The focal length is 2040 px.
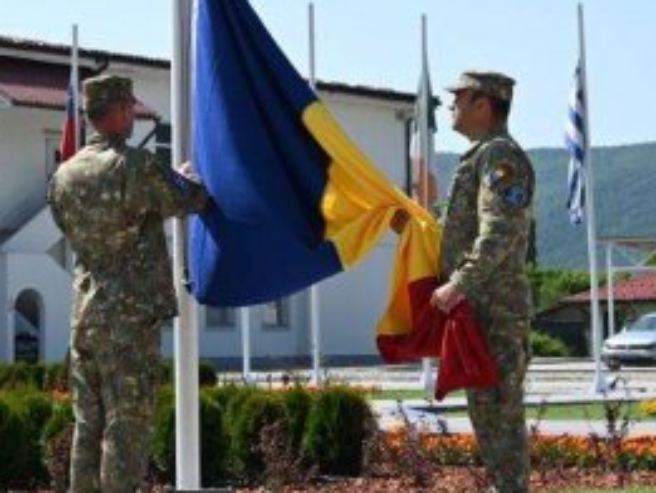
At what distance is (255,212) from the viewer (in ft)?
32.5

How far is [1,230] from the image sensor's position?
49.6 meters

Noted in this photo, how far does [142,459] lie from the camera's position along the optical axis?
9.31 meters

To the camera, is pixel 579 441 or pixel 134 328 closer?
pixel 134 328

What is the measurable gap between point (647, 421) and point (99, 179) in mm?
15045

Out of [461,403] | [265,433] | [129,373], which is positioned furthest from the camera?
[461,403]

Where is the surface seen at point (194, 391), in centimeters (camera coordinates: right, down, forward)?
(-66, 71, 1006)

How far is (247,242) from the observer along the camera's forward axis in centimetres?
990

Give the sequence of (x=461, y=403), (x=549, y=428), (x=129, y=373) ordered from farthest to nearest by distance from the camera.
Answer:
(x=461, y=403)
(x=549, y=428)
(x=129, y=373)

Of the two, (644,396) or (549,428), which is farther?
(644,396)

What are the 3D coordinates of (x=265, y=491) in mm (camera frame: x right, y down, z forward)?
(-463, 1797, 15058)

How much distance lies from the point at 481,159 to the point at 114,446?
2.17 m

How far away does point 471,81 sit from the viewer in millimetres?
9719

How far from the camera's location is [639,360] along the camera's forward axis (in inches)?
1906

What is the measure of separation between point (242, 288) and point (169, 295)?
2.01ft

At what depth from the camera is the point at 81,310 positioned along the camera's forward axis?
9.31 m

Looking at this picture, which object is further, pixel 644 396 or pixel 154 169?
pixel 644 396

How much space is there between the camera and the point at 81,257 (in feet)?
31.1

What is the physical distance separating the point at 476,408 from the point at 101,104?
2.25m

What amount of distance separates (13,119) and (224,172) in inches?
1609

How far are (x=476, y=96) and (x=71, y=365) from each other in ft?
7.51

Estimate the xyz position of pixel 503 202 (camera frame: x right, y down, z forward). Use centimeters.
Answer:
(81, -20, 949)

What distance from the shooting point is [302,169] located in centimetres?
1006
